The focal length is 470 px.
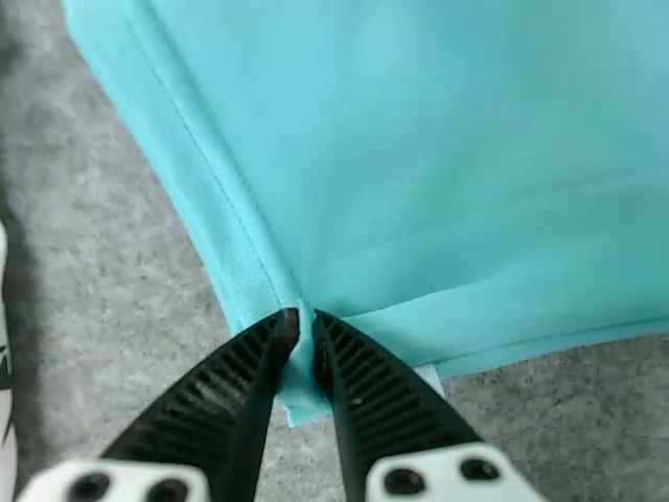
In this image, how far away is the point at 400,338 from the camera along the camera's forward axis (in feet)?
0.469

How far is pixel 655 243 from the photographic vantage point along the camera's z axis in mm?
136

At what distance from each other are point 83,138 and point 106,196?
1.8 cm

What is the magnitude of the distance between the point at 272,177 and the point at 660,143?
107 millimetres

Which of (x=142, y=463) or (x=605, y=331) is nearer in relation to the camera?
(x=142, y=463)

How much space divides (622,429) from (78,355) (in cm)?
18.0

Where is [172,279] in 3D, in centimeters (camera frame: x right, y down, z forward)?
(-4.7, 1.1, 15.0)

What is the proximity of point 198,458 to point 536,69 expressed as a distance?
0.401 ft

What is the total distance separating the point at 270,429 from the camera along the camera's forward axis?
0.160 meters

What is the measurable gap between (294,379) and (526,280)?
0.240ft

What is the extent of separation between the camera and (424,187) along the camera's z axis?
0.134 meters

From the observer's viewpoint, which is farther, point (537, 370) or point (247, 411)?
point (537, 370)

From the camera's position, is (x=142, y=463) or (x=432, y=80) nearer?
(x=142, y=463)

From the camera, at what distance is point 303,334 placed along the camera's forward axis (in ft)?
0.413

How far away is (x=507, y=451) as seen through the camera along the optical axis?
0.158 m

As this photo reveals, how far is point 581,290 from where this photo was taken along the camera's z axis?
13.8 cm

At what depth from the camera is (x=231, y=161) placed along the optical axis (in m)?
0.133

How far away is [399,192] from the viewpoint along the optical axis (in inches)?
5.29

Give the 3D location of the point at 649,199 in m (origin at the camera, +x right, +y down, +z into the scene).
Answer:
(0.092, -0.013, 0.134)

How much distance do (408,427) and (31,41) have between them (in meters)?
0.141

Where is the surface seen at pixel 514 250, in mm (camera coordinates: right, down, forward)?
(56, 1, 138)
